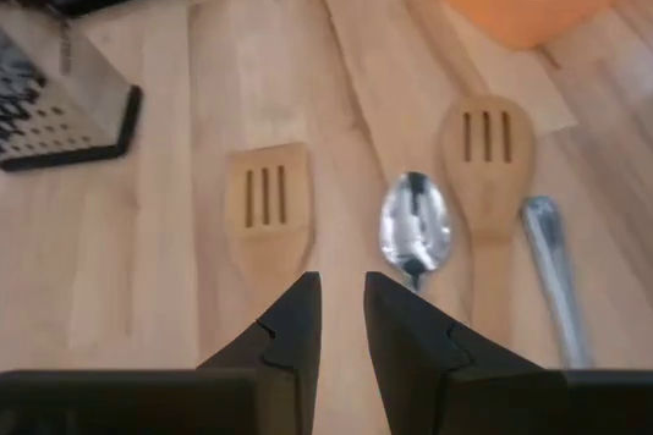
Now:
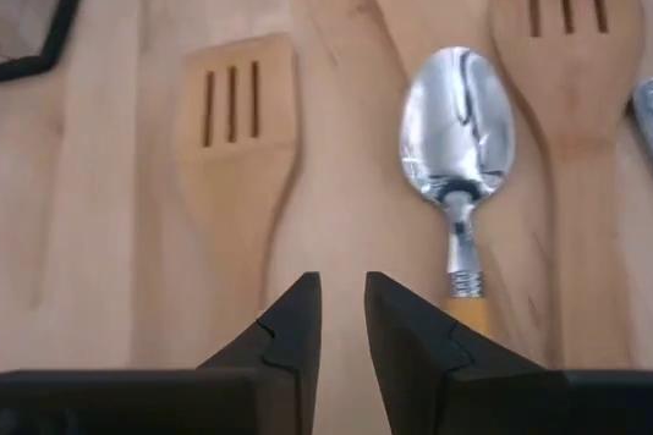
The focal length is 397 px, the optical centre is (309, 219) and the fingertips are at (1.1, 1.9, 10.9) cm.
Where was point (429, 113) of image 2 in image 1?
[399, 212]
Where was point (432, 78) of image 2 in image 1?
[401, 190]
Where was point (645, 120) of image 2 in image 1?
[529, 224]
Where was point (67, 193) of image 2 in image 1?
[145, 255]
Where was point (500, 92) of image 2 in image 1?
[442, 202]
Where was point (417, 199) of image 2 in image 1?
[389, 270]
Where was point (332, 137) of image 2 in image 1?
[334, 222]
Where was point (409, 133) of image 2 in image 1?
[385, 225]
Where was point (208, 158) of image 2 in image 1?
[250, 236]
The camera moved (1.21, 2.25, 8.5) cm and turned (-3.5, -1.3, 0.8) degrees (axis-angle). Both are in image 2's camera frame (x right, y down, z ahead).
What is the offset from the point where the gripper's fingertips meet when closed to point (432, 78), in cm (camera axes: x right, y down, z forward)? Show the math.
In image 1: (401, 190)
Lens distortion: small
Without the rotation = (401, 190) rotated by (3.5, 1.3, -0.8) degrees = (411, 164)
Parallax in y = 164 - 78 = 86 px
Pixels from centre = 164 - 219 = -55 px
Depth = (focal length × move down - pixels from centre × move ahead) / parallax = (397 × 2.25 - (-55) × 8.5) / 86 = (893.25 - (-467.5)) / 86 = 1360.75 / 86 = 15.8 cm
Right of the camera = (x - centre x) × depth / focal length = (432 - 309) × 15.8 / 397 = 4.9 cm
Down from the camera = (y - centre y) × depth / focal length = (78 - 219) × 15.8 / 397 = -5.6 cm
Offset = (right, down, depth) - fingertips = (4.9, -5.6, 15.8) - (1.1, 1.9, 10.9) = (3.8, -7.5, 4.9) cm
Between the fingers? no
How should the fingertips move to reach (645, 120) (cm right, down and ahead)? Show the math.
In image 1: (529, 224)
Lens distortion: small
Without the rotation = (529, 224) rotated by (3.5, 1.3, -0.8) degrees = (541, 196)
Parallax in x = 541 - 645 = -104 px
Pixels from centre = 541 - 309 = 232 px
Depth = (focal length × move right - pixels from centre × move ahead) / parallax = (397 × 1.21 - 232 × 8.5) / (-104) = (480.37 - 1972) / (-104) = -1491.63 / (-104) = 14.3 cm
Right of the camera = (x - centre x) × depth / focal length = (645 - 309) × 14.3 / 397 = 12.1 cm
Down from the camera = (y - centre y) × depth / focal length = (120 - 219) × 14.3 / 397 = -3.6 cm
Offset = (right, down, depth) - fingertips = (12.1, -3.6, 14.3) - (1.1, 1.9, 10.9) = (11.0, -5.5, 3.4) cm
Between the fingers? no
